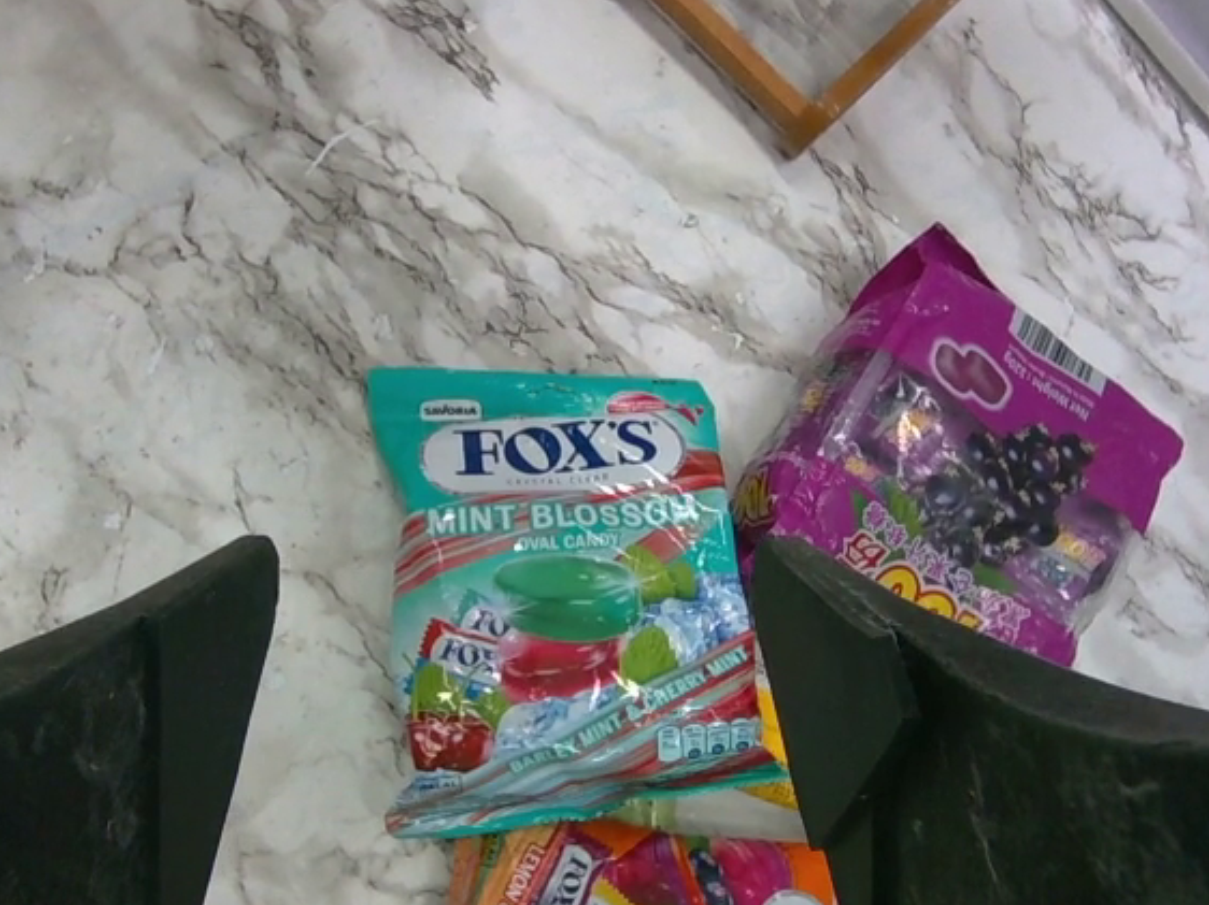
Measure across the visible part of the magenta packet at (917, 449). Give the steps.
Real span ≈ 13.4 cm
Opposite edges: (805, 381), (1116, 569)
Apparent span = √((1116 - 805)² + (569 - 381)²) = 363 px
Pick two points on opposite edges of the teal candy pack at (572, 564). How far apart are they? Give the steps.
Real span ≈ 16.1 cm
Opposite edges: (564, 377), (584, 817)
Apparent span = √((584 - 564)² + (817 - 377)²) = 440 px
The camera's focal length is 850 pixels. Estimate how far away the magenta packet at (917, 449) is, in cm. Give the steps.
Distance = focal length × real span / apparent span = 850 × 13.4 / 363 = 31.4 cm
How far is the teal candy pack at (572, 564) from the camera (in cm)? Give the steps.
Distance = focal length × real span / apparent span = 850 × 16.1 / 440 = 31.1 cm
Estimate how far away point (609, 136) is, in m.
0.379
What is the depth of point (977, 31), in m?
0.437
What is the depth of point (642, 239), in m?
0.372
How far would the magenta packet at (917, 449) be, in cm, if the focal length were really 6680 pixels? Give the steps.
Distance = focal length × real span / apparent span = 6680 × 13.4 / 363 = 246.6 cm
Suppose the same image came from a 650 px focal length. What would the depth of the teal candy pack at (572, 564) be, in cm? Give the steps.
Distance = focal length × real span / apparent span = 650 × 16.1 / 440 = 23.8 cm
